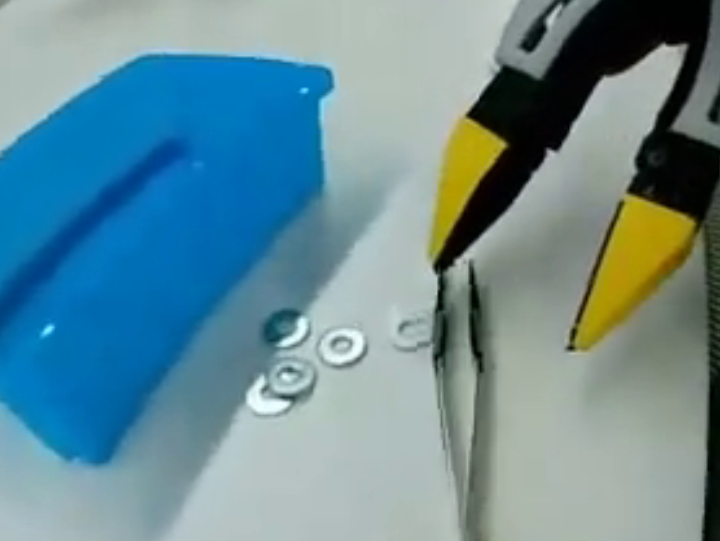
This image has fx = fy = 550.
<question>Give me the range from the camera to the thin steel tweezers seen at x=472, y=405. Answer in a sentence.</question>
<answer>The thin steel tweezers seen at x=472, y=405 appears at a camera distance of 15.9 centimetres.</answer>
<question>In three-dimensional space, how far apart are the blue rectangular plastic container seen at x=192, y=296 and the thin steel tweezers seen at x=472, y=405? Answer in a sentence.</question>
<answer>Measured point to point, the blue rectangular plastic container seen at x=192, y=296 and the thin steel tweezers seen at x=472, y=405 are 9.8 centimetres apart.</answer>
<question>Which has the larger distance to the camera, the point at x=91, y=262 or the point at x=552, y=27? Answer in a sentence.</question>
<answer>Measured from the camera, the farther of the point at x=91, y=262 and the point at x=552, y=27 is the point at x=91, y=262.</answer>
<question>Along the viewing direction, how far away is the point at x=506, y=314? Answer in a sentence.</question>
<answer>The estimated depth of the point at x=506, y=314 from the camera is 18.4 centimetres.</answer>
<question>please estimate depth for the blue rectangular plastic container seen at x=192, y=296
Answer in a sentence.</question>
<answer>The z-distance from the camera to the blue rectangular plastic container seen at x=192, y=296 is 17.8 centimetres.</answer>
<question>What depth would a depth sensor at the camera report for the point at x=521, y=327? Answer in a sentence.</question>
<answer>Seen from the camera, the point at x=521, y=327 lies at a depth of 17.8 centimetres.</answer>
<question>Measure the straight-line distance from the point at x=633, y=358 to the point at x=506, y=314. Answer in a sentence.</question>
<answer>The point at x=633, y=358 and the point at x=506, y=314 are 4.7 centimetres apart.</answer>
